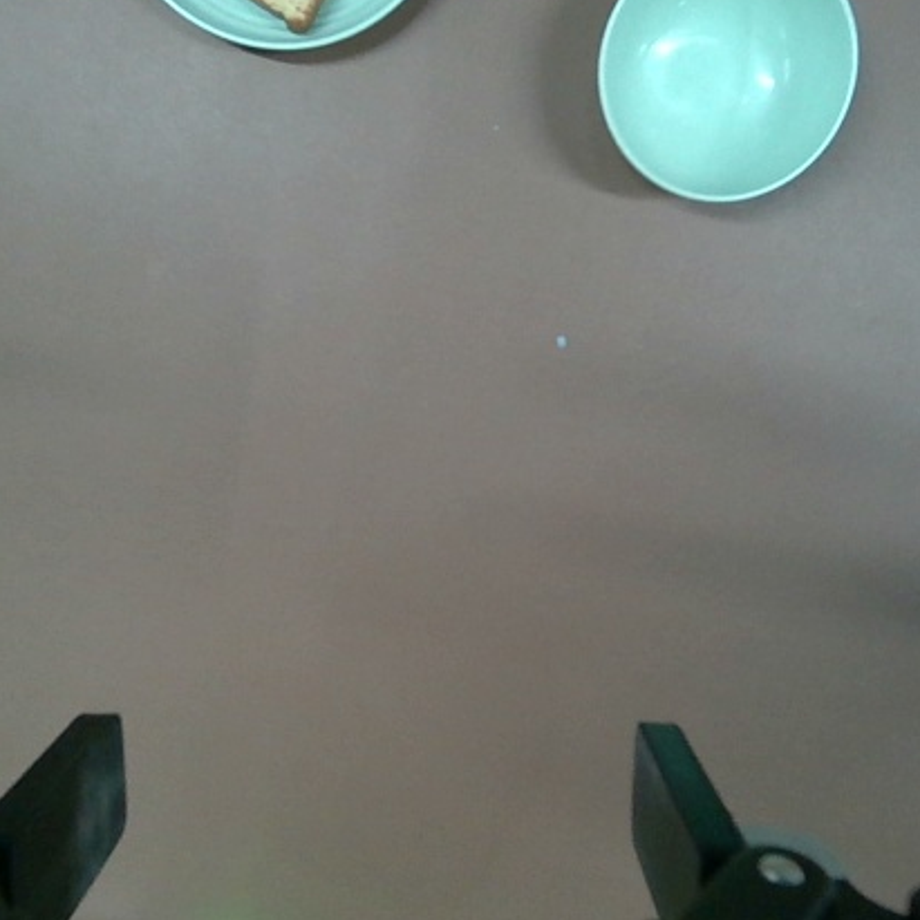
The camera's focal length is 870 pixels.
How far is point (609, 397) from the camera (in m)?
0.548
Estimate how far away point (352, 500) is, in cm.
56.7
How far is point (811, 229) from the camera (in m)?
0.521
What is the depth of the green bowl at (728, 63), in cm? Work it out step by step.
Physical size ≈ 13.5 cm
Edge pixels: (598, 64), (856, 64)
Size in pixels = 856 - 598 = 258 px
Depth = focal length × physical size / size in pixels = 870 × 13.5 / 258 = 45.5 cm
